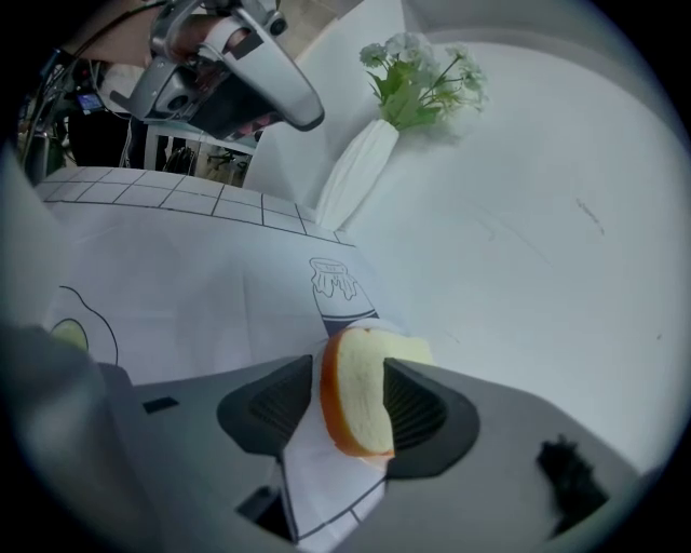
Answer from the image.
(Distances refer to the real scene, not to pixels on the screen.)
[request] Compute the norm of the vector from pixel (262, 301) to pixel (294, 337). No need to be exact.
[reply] 0.04 m
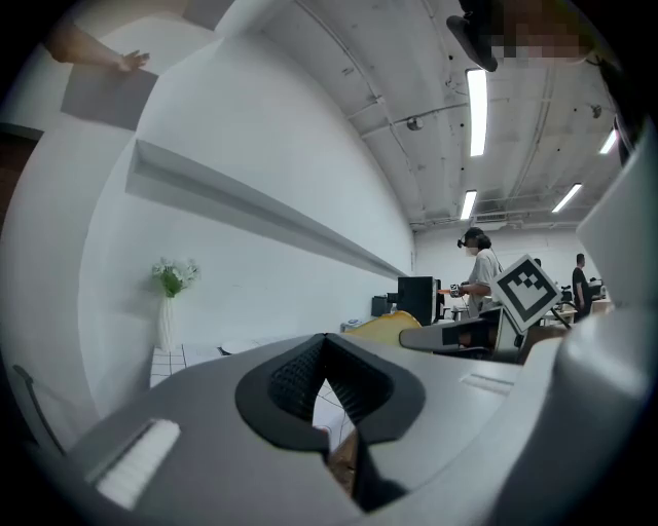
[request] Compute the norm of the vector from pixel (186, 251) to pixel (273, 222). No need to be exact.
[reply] 0.44 m
